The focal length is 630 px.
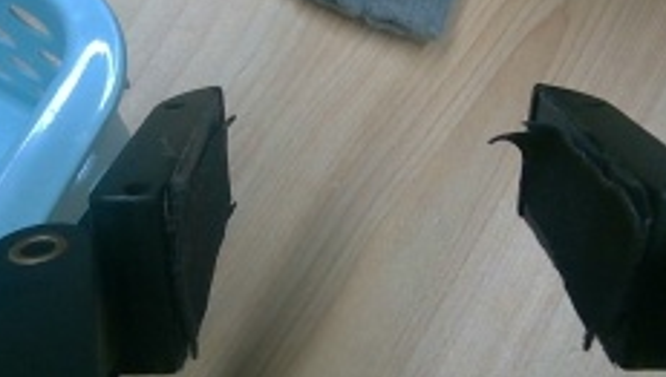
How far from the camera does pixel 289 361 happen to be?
0.166 meters

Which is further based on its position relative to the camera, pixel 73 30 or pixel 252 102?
pixel 252 102

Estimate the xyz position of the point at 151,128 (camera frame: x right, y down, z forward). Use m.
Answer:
(-0.027, -0.009, 0.093)

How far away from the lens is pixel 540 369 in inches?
6.69

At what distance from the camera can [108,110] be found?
0.094 meters

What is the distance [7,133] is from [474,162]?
0.133 m

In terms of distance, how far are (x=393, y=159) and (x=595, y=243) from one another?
0.099 m

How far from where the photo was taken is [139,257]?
7.7cm

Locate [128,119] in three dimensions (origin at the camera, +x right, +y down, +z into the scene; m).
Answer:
(-0.059, -0.020, 0.179)

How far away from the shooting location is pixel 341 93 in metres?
0.186

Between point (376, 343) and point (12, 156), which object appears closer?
point (12, 156)

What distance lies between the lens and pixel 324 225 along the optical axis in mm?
176

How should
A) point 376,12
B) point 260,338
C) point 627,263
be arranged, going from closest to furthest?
point 627,263 < point 260,338 < point 376,12

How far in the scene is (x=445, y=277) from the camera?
17.4 centimetres

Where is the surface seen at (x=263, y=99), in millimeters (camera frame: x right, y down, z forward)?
(-20, -27, 184)

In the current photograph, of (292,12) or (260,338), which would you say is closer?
(260,338)

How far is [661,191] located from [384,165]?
110mm

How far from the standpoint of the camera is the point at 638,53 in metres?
0.196

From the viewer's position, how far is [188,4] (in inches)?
7.49

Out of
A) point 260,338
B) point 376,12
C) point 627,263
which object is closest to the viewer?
point 627,263

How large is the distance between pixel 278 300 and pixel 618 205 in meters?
0.107

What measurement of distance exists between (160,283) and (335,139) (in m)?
0.109

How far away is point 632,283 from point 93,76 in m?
0.081
